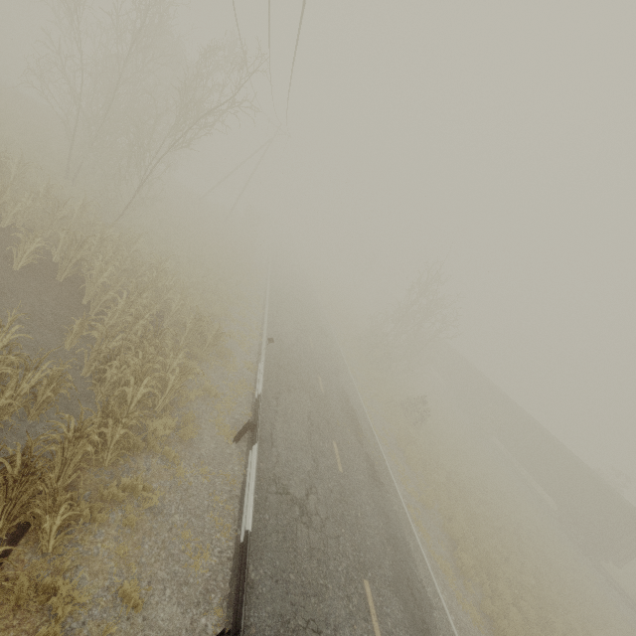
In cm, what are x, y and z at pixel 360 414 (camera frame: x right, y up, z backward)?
(233, -534, -1752)

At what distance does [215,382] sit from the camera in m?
11.6

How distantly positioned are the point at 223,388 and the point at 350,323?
27944mm

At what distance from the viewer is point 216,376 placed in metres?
11.9

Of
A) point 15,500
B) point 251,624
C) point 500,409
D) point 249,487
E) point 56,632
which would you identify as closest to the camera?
point 56,632

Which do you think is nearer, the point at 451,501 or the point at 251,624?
the point at 251,624

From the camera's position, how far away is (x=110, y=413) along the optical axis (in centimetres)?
649

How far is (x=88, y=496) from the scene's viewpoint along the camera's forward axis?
6.10 meters

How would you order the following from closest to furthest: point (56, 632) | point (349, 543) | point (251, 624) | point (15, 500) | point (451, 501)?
point (56, 632), point (15, 500), point (251, 624), point (349, 543), point (451, 501)

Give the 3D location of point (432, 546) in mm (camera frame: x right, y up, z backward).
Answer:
(4472, -8886, -12391)

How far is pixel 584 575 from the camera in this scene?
70.7 ft

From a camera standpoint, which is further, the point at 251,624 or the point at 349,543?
the point at 349,543

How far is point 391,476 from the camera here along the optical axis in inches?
563

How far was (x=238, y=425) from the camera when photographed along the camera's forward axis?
10.4 metres

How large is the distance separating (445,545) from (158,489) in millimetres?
12009

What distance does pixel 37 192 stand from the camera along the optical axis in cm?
1249

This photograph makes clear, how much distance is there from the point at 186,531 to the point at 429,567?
8853 millimetres

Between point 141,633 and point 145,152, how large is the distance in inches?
652

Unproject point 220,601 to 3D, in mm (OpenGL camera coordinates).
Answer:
(-1871, -5423, -6078)

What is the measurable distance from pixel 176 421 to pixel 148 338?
2.46m

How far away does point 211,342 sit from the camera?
11.7 m

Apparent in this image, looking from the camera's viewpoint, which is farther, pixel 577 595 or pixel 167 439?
pixel 577 595

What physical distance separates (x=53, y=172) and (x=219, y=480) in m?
17.1
